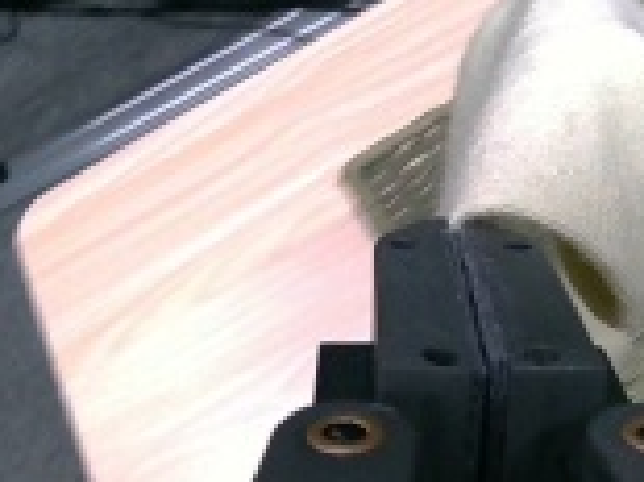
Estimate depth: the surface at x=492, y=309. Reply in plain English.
The surface at x=492, y=309 is at a depth of 3.8 in.

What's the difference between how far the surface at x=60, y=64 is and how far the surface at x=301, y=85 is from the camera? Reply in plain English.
The front-to-back separation from the surface at x=301, y=85 back to the surface at x=60, y=64 is 39.8 in.

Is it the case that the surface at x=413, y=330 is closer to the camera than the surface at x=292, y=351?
yes

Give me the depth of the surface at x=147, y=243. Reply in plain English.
The camera is separated from the surface at x=147, y=243 by 19.4 in.

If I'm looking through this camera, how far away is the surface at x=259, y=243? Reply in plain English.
The surface at x=259, y=243 is at a depth of 18.5 in.

